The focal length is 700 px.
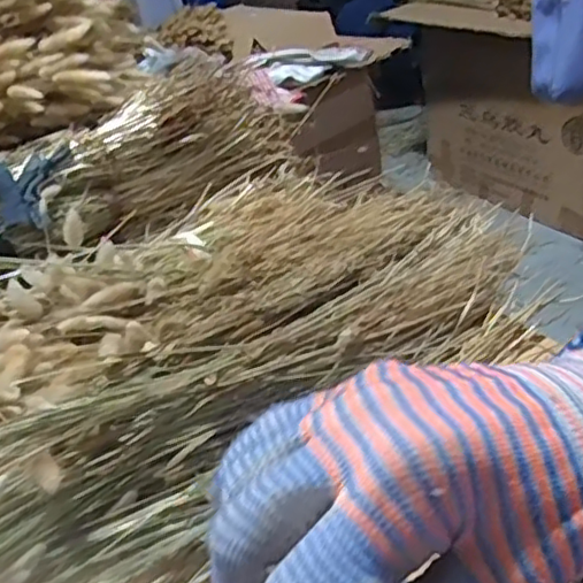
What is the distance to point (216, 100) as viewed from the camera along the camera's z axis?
968mm

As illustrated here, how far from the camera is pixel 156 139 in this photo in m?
0.913

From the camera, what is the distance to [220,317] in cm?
68.3

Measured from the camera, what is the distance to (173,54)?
1708mm

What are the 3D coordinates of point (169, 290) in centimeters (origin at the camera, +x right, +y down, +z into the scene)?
(-11.5, -0.1, 69.4)

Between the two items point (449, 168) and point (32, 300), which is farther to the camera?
point (449, 168)

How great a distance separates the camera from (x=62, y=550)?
51.4cm

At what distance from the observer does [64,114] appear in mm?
959

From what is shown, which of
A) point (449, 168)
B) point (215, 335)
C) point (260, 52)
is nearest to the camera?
point (215, 335)

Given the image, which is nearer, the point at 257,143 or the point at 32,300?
the point at 32,300

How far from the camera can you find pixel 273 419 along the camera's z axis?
0.221 metres

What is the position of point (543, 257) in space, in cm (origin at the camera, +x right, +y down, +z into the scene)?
(72.3, -10.0, 195.6)

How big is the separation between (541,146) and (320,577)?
2.036 m

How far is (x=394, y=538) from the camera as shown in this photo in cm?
16.1

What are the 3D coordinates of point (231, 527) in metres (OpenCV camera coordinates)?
(-0.015, 0.060, 0.180)

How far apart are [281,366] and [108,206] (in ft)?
1.336

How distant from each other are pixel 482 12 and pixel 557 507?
212.0cm

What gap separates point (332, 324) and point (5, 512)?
0.293 metres

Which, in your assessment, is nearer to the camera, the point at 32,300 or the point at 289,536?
the point at 289,536

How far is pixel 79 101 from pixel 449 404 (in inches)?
34.44

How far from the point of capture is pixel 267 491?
0.591ft

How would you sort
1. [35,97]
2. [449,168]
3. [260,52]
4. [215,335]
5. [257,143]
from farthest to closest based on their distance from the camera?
[449,168] → [260,52] → [257,143] → [35,97] → [215,335]

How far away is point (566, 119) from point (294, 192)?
1.252 m
